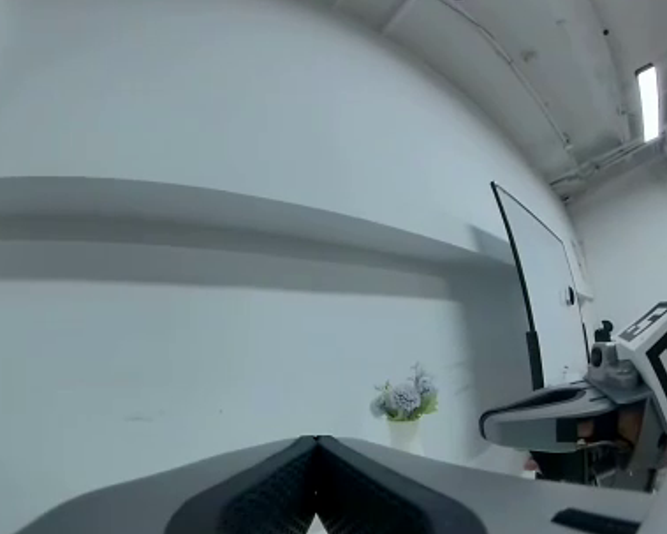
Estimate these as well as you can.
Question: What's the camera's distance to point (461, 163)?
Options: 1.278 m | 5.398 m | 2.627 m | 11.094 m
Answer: 1.278 m

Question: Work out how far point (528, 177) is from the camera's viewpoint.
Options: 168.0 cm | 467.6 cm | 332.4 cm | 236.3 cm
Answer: 236.3 cm

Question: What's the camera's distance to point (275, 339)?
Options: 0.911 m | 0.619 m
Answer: 0.619 m

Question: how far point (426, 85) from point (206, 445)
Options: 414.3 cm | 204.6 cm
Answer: 204.6 cm

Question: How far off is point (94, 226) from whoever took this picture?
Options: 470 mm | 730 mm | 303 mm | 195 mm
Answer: 470 mm

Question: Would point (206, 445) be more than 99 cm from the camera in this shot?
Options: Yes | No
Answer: No

